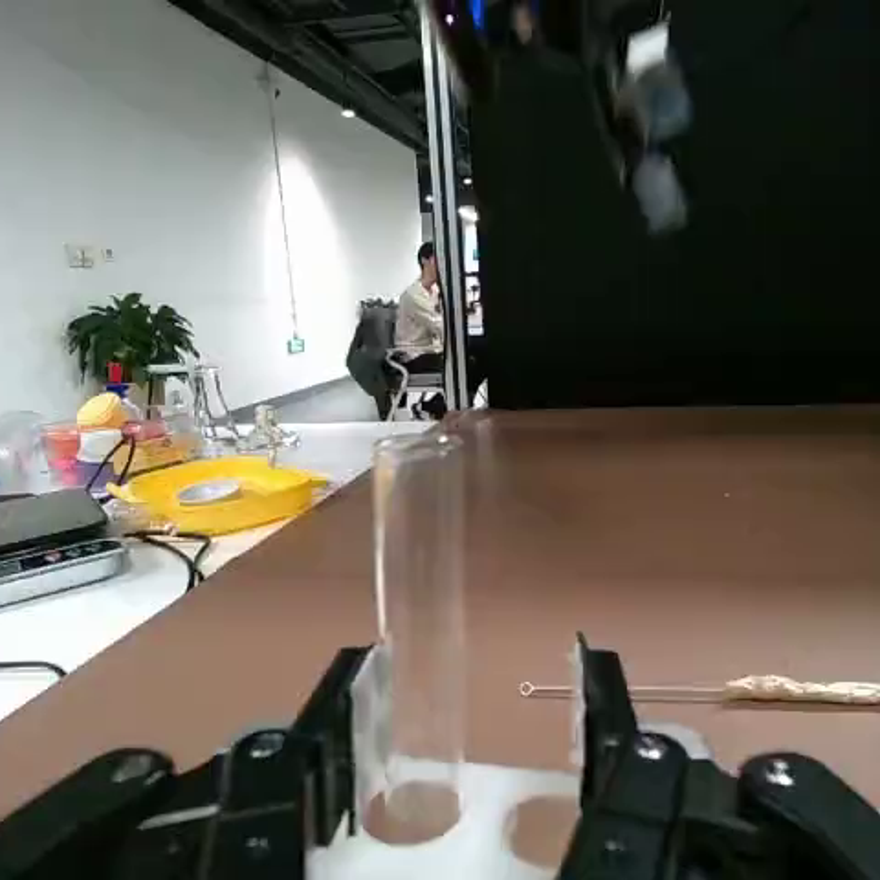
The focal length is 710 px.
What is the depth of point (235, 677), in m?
0.41
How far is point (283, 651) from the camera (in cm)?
43.5
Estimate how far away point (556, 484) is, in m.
0.78
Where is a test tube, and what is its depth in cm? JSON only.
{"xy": [417, 468], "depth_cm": 16.1}
